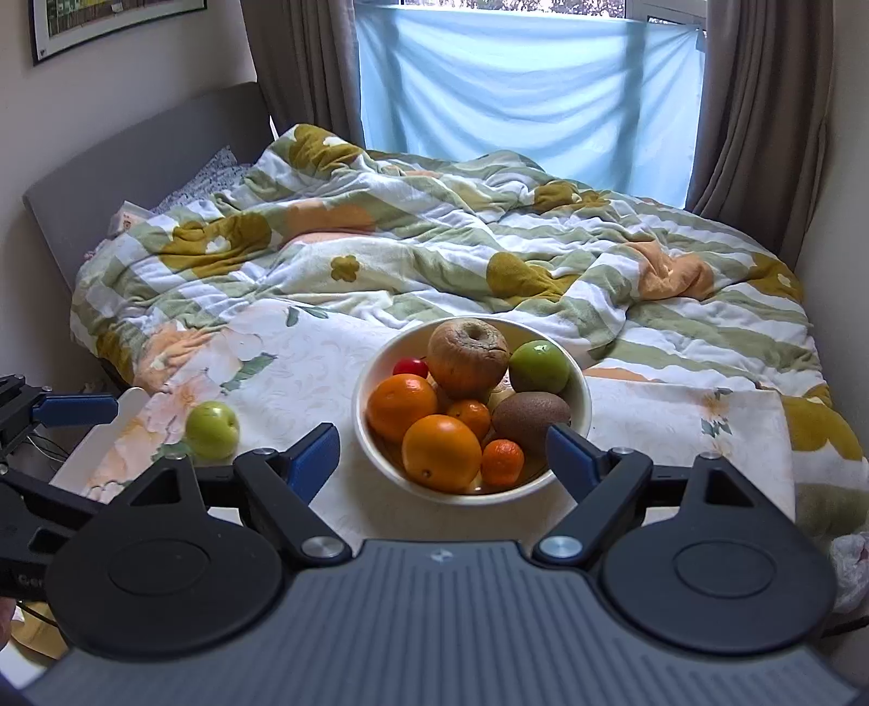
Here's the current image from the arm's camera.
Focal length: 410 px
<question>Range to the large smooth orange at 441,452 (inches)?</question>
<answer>The depth is 10.4 inches.</answer>
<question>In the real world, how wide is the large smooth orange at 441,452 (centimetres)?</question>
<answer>It measures about 5.6 centimetres.</answer>
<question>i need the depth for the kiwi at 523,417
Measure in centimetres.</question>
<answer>Maybe 29.7 centimetres.</answer>
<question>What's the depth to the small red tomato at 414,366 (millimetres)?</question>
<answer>About 350 millimetres.</answer>
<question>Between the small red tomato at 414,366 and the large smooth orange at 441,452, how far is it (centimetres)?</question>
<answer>It's about 10.2 centimetres.</answer>
